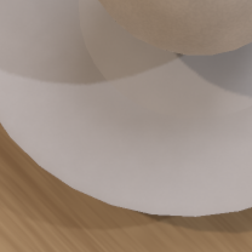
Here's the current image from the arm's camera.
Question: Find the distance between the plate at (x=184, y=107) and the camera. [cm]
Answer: About 20.4cm.

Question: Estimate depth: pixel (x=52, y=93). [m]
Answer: It's roughly 0.208m from the lens.

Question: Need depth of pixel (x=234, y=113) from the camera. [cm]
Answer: It's 19.9cm away.

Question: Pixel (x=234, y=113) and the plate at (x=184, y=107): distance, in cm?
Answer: I'd say 1.7cm.

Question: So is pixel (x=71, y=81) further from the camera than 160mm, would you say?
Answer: Yes.

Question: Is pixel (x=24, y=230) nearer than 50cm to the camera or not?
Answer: Yes.

